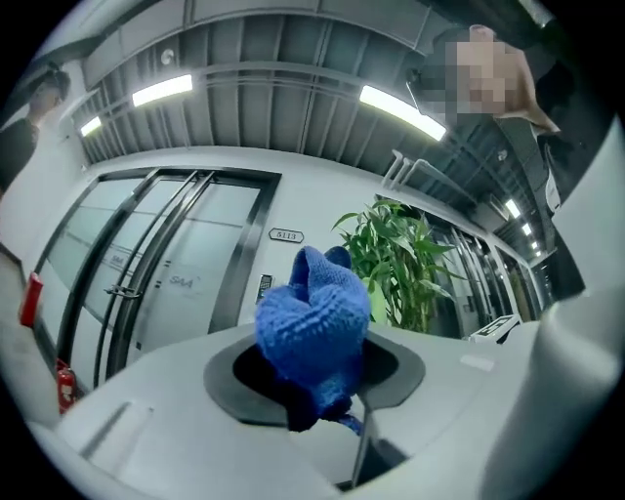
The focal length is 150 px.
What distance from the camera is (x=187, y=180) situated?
121.7 centimetres

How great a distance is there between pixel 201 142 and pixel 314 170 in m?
1.91

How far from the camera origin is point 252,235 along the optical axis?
103.2 centimetres

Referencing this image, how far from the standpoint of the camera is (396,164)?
157.6cm

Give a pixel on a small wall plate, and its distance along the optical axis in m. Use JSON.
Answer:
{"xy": [284, 235], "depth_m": 1.104}

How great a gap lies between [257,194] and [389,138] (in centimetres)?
192.8

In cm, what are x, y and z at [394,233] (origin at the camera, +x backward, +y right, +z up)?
(-52.4, 32.0, 4.8)

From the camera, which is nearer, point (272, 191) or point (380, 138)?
point (272, 191)

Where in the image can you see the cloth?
(314, 323)

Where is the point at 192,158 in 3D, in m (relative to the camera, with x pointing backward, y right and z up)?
(-1.512, -1.616, 1.202)

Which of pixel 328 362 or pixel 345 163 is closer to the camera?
pixel 328 362

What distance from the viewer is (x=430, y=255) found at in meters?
0.62

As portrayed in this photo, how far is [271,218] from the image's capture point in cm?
117.6

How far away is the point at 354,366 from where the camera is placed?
0.228ft

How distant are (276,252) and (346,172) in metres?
1.57

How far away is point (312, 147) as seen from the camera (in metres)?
1.91

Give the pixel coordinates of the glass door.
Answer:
(210, 245)

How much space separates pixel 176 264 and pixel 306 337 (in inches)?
50.00

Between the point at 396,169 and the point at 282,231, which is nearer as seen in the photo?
the point at 282,231

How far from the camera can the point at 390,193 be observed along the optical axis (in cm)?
184.1
